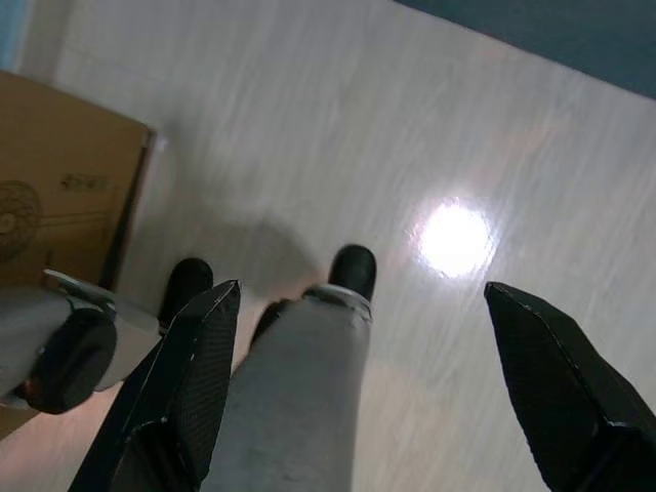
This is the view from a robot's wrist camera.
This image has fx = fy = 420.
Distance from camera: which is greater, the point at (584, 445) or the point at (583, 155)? The point at (583, 155)
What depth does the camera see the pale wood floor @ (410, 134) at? 582mm
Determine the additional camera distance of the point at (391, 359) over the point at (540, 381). 526mm
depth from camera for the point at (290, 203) 597mm
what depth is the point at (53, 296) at 333mm
